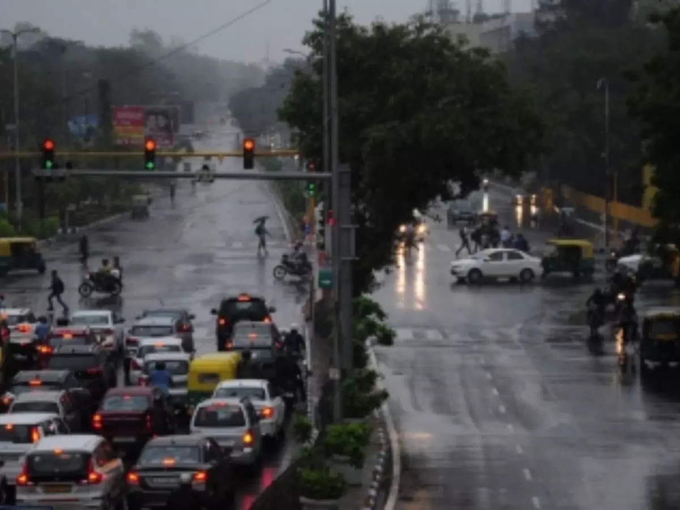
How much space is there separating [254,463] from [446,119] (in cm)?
1717

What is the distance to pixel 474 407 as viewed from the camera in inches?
1671

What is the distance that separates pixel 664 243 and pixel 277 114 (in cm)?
1426

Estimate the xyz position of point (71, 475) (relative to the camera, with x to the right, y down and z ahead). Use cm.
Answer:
(-397, 327, 2698)

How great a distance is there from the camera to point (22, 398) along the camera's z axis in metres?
34.2

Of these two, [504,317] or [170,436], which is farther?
[504,317]

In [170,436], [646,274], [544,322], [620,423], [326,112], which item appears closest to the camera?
[170,436]

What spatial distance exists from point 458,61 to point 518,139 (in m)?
2.69

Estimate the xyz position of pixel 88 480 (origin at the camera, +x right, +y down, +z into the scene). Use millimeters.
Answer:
(-3727, 3341, 27047)

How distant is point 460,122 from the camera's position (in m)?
48.3

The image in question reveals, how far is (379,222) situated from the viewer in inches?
1959

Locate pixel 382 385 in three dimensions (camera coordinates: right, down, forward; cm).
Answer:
(109, 330, 4631)

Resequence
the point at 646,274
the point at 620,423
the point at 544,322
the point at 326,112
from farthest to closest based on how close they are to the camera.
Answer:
1. the point at 646,274
2. the point at 544,322
3. the point at 326,112
4. the point at 620,423

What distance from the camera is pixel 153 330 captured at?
49375 millimetres

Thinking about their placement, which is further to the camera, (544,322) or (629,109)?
(544,322)

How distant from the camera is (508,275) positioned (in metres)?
72.6

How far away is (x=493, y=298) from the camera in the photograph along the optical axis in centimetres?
6738

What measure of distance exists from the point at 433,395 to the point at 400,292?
24519mm

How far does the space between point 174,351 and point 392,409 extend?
5.98 m

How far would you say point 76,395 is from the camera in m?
36.5

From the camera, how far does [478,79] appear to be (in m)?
49.8

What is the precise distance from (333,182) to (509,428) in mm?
6756
